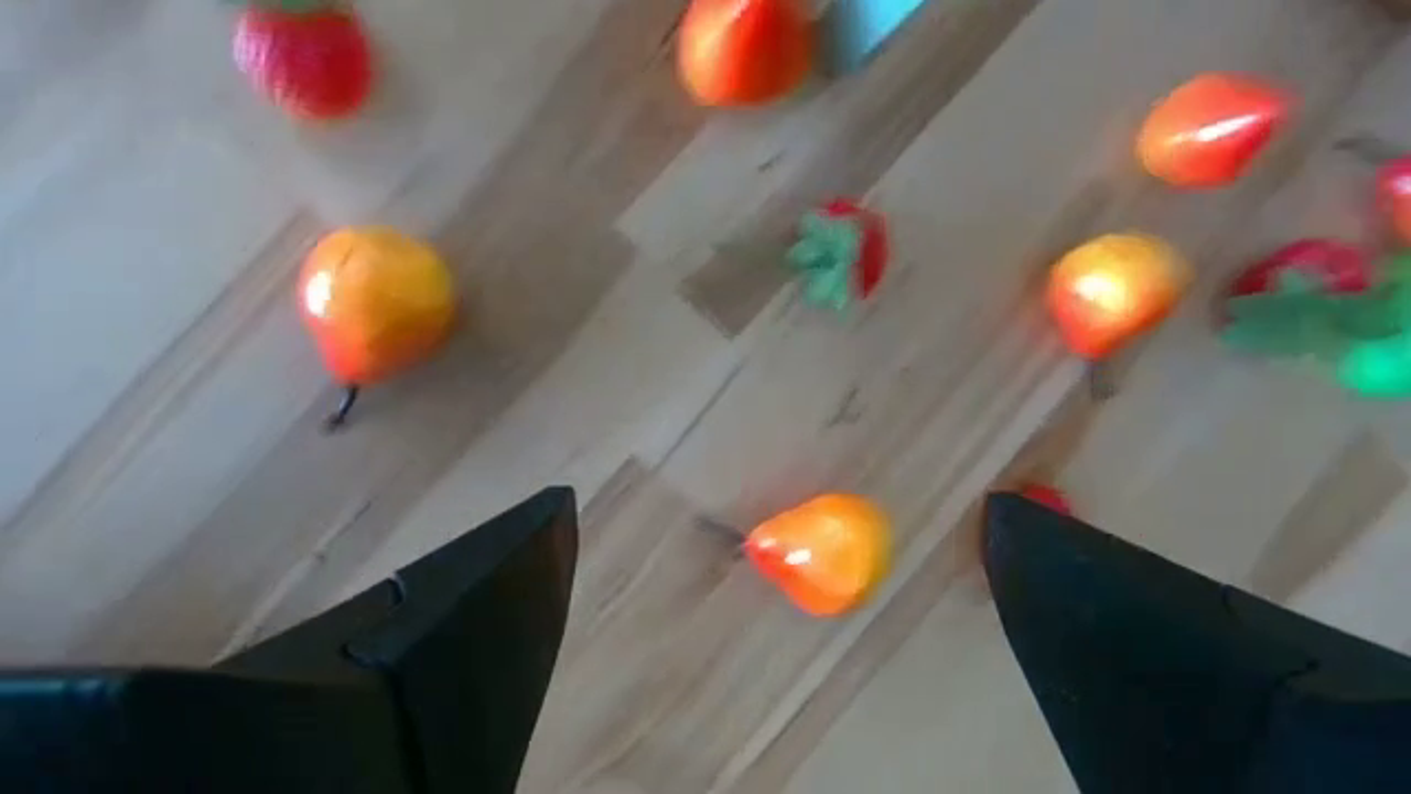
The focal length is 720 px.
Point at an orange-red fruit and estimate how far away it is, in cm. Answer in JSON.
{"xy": [746, 36], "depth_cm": 15.8}
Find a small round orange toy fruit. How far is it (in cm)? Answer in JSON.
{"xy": [821, 548], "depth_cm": 18.0}
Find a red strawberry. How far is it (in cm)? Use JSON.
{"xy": [300, 45], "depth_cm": 15.2}
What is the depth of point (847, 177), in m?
0.198
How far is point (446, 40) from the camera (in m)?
0.172
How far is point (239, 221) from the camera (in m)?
0.167
